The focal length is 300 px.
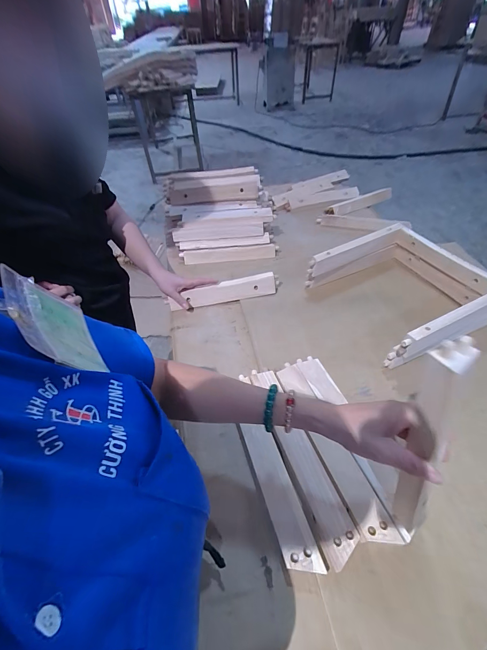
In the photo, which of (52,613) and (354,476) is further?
(354,476)

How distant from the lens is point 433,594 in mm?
356

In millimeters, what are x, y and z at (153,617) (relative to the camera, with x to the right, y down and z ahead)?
(-51, 166, 171)

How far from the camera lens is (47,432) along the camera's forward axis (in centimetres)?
16.5

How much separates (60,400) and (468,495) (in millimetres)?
526

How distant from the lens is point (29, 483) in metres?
0.148

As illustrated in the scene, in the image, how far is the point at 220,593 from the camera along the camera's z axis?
0.362 metres

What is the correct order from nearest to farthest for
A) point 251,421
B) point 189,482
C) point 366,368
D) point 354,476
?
point 189,482 → point 251,421 → point 354,476 → point 366,368

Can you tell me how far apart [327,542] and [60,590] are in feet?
1.111

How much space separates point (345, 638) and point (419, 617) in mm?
90

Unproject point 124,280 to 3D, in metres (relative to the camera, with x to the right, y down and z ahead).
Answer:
(-0.291, -0.108, 0.739)

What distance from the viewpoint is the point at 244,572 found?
0.376 meters

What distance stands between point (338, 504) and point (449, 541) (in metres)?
0.145

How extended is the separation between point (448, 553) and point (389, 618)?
0.357 feet

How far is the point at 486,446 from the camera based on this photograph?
0.470 metres

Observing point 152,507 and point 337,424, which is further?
point 337,424

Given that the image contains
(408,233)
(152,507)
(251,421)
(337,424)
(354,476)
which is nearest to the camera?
(152,507)

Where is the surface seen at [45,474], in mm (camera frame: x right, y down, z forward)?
(-102, 77, 155)

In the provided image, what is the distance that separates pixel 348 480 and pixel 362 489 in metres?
0.020

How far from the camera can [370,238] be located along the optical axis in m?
0.721

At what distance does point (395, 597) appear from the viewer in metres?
0.356

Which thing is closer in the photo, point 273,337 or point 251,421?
point 251,421

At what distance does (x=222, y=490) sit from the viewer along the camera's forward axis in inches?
16.89
